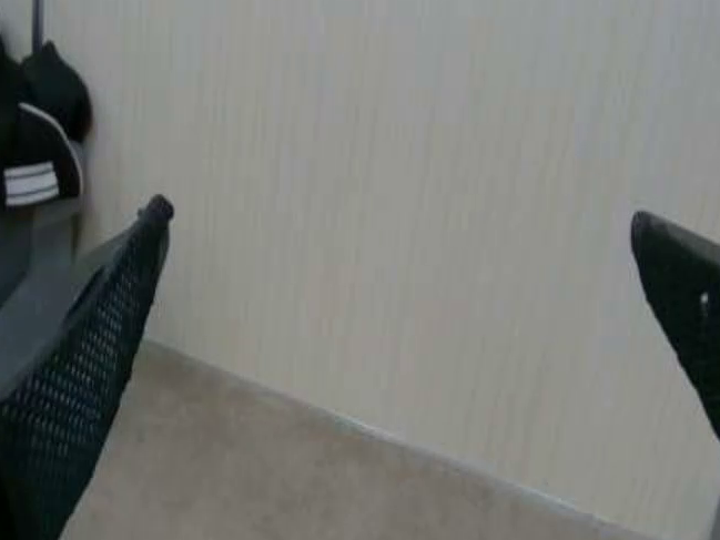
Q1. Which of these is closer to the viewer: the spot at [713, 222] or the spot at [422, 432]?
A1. the spot at [713, 222]

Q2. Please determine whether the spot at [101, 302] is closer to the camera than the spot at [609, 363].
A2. yes

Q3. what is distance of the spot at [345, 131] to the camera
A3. 90.7 centimeters

